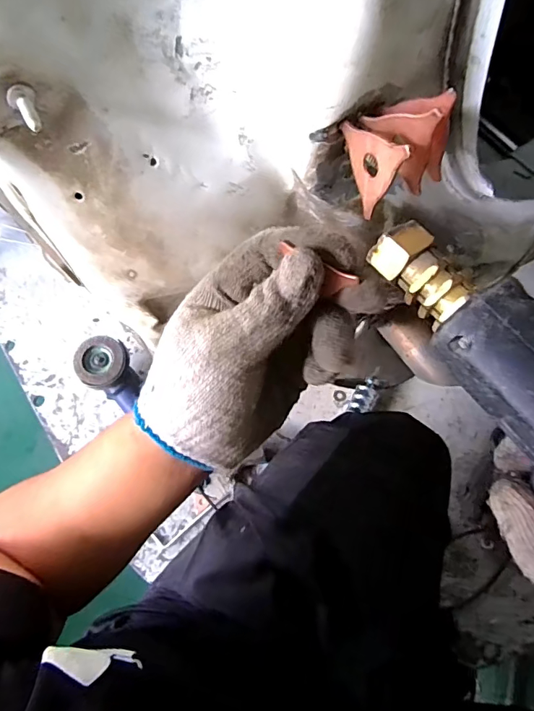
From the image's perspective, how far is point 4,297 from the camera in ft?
3.264

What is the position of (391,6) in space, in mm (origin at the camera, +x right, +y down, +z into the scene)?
(47, -132, 169)

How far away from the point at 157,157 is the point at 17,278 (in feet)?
2.978

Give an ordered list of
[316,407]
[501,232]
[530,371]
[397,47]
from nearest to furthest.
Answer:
[530,371], [397,47], [501,232], [316,407]

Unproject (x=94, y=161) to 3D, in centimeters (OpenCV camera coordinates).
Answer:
(-9.4, -10.6, 24.0)

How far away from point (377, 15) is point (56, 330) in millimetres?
970

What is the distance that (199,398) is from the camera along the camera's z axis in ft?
0.754

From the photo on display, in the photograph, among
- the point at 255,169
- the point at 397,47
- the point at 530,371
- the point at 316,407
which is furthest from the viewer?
the point at 316,407

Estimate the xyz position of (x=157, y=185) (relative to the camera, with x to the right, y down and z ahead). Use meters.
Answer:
(-0.064, -0.099, 0.259)

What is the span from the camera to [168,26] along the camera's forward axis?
0.719 feet

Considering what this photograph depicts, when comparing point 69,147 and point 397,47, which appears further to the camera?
point 69,147

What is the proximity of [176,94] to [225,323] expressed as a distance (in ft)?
0.423

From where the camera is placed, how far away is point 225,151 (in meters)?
0.258

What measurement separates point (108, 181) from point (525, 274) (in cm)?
98.5

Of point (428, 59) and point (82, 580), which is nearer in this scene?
point (428, 59)

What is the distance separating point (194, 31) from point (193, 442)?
0.691 feet

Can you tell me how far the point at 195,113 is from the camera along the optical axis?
9.69 inches

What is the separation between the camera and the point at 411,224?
0.601 feet

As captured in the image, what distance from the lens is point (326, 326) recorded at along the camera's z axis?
23.5 centimetres

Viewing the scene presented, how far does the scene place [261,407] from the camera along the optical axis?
0.258 meters

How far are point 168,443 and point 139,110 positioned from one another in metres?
0.182

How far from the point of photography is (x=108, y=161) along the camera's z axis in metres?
0.242

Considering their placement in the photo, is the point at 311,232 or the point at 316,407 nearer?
the point at 311,232
